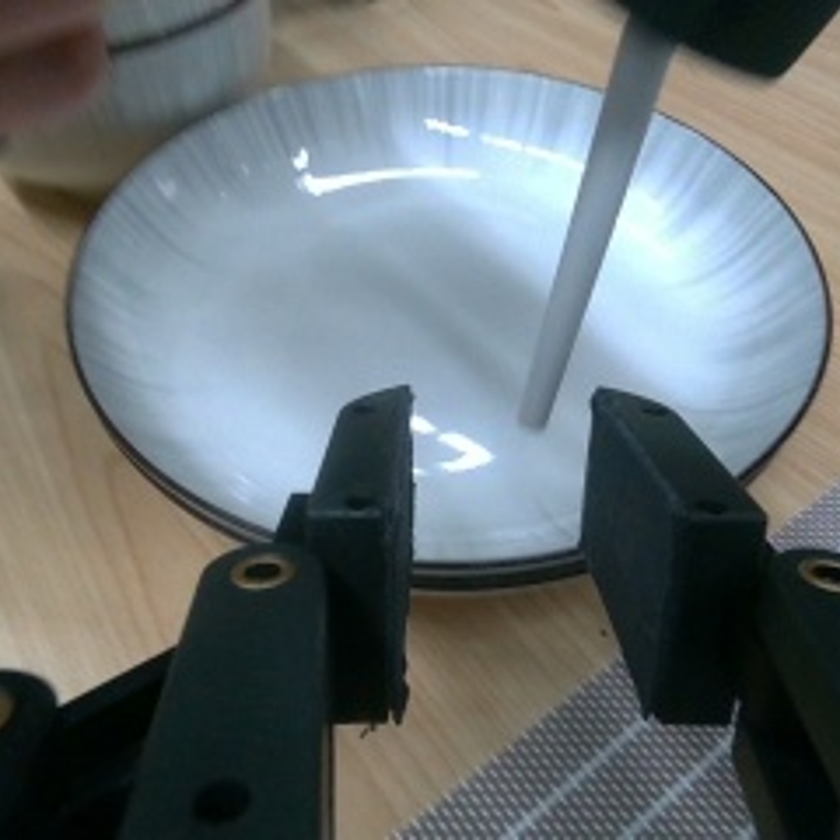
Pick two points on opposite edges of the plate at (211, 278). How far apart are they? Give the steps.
Physical span ~ 16.9 cm
Edges: (68, 327), (831, 327)
Apparent span = 831 - 68 = 763 px
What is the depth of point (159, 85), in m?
0.21
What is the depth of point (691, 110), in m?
0.31
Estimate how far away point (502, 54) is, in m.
0.34
